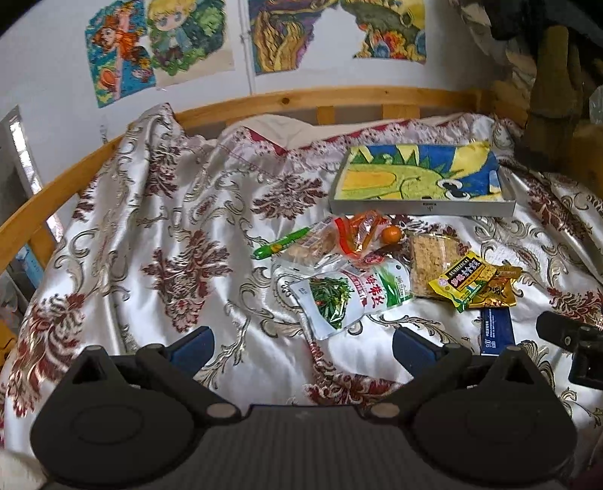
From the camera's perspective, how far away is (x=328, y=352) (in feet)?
0.962

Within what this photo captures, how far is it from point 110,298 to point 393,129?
27.92 inches

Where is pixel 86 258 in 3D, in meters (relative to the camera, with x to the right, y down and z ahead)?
(-0.326, -0.005, 0.327)

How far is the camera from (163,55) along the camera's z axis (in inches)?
23.39

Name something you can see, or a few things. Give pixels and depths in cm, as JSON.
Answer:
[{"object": "shallow grey tray", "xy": [422, 207], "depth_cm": 45.4}, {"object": "green stick", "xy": [281, 245], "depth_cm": 44.7}, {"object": "yellow packet", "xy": [462, 279], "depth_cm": 32.1}, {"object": "green-and-white pouch", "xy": [349, 298], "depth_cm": 32.9}]

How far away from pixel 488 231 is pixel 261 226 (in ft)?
1.351

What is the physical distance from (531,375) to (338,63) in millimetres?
864

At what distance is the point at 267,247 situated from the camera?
0.441 meters

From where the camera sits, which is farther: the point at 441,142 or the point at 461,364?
the point at 441,142

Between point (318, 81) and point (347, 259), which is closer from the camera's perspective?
point (347, 259)

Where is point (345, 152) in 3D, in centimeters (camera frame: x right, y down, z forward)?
(10.2, -27.6, 66.2)

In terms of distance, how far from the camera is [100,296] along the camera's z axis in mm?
259

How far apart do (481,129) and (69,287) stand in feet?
2.965

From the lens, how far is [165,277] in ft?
1.254

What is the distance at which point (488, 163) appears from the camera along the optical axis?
19.72 inches

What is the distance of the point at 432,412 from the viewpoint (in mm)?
55

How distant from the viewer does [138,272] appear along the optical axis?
1.146 feet

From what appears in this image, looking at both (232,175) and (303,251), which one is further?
(232,175)
